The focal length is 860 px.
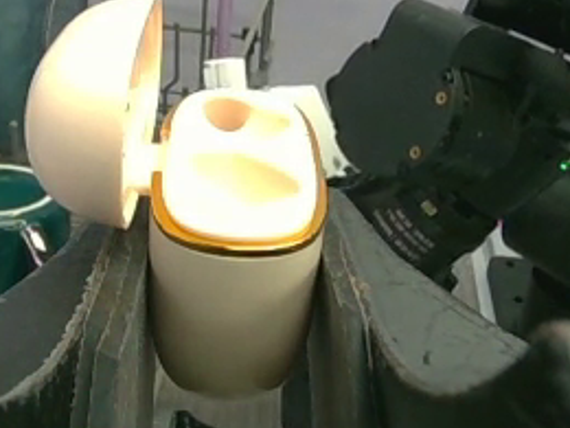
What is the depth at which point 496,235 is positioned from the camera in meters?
0.645

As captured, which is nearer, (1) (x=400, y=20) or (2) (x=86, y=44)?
(2) (x=86, y=44)

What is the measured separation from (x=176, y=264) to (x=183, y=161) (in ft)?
0.050

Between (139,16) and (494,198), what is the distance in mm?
285

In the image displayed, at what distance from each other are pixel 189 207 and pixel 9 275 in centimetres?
34.9

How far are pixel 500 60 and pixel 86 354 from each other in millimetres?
275

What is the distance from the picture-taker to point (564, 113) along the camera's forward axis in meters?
0.357

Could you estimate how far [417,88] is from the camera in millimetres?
319

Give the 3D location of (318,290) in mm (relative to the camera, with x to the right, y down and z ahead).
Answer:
(4, 9, 110)

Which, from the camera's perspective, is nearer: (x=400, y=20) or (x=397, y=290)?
(x=397, y=290)

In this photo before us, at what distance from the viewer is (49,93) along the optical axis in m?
0.103

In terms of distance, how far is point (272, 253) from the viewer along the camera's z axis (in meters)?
0.107

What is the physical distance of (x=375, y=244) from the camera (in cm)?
11.4

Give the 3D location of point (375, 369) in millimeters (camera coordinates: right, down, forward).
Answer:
(8, 13, 76)

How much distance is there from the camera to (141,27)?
0.115 meters

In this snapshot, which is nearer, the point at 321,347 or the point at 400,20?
the point at 321,347

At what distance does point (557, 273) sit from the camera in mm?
495

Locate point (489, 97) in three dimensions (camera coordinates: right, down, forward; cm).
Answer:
(7.8, -4.5, 33.0)

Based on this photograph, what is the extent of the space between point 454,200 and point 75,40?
0.971 feet

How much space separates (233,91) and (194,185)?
0.025m

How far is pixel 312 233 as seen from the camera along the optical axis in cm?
11.1
